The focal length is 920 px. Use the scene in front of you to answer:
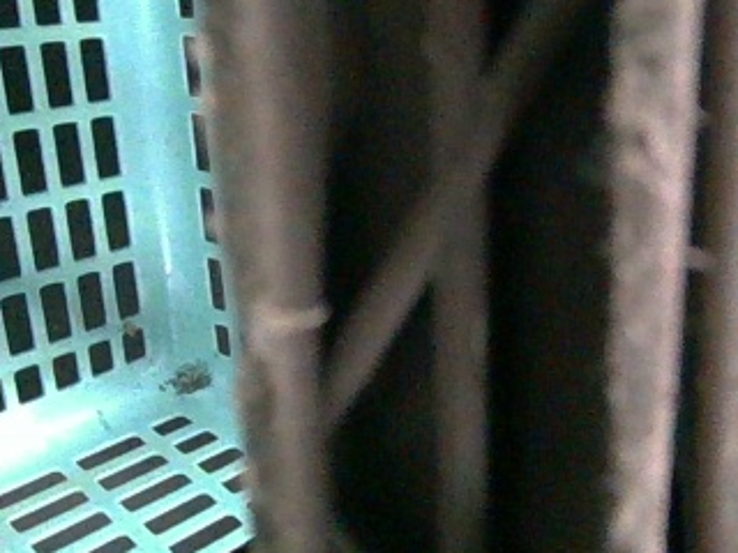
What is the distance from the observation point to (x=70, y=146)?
1.068 feet

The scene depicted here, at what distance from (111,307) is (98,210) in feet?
0.124

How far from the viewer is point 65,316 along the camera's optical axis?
0.343m

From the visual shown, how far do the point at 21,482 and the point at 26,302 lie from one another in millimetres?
61

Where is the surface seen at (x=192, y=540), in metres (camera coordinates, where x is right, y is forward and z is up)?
(-0.054, 0.299, -0.083)

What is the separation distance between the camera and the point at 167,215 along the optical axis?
0.355 meters

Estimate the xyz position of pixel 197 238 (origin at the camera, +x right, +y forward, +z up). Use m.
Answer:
(-0.063, 0.353, 0.014)

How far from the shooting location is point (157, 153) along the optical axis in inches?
13.55

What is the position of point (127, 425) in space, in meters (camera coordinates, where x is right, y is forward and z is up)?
(-0.087, 0.350, -0.054)

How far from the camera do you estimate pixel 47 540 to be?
0.303 metres

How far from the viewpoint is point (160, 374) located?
371 millimetres

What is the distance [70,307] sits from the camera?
0.342 metres

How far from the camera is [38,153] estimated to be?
319 millimetres

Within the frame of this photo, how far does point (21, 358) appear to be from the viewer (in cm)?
33.5
